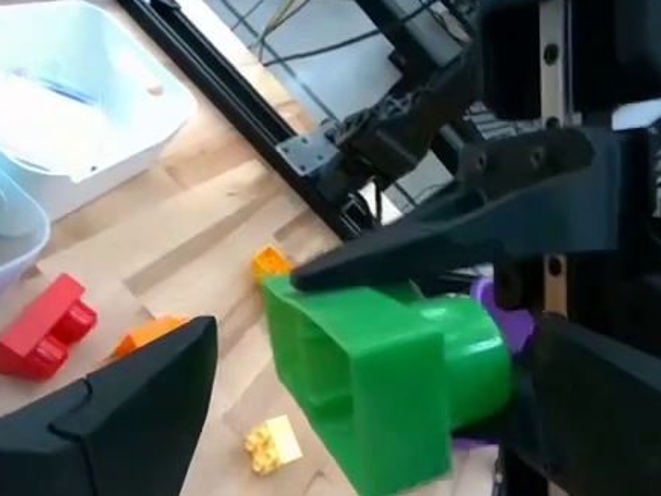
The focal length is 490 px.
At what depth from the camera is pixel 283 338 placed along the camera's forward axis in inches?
4.58

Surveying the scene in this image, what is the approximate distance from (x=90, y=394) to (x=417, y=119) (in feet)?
1.647

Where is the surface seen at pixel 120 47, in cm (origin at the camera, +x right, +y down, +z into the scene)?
(-19.6, -18.7, 45.5)

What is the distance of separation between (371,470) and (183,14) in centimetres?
71.0

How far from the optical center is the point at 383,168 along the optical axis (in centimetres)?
58.0

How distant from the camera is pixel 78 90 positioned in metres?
0.460

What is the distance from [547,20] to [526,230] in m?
0.064

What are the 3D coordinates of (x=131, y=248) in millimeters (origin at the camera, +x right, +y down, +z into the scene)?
(-167, 1, 410)

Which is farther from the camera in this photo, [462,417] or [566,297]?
[566,297]

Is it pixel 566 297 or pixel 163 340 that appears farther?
pixel 566 297

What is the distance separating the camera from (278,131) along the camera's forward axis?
653mm

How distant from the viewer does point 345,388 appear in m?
0.098

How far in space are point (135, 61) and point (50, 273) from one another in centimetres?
22.1

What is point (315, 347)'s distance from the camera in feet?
0.339

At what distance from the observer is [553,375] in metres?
0.095

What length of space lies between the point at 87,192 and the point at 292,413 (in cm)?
24.5

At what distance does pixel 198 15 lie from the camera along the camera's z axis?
71.1cm

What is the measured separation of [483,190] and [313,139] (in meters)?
0.522

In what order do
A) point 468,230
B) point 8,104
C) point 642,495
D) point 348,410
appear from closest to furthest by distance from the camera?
1. point 642,495
2. point 348,410
3. point 468,230
4. point 8,104

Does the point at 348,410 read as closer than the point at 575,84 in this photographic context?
Yes

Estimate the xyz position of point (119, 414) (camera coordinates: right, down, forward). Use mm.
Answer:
(-29, 23, 67)

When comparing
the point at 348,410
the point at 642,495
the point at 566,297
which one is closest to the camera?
the point at 642,495

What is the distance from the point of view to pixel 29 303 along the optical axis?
331mm
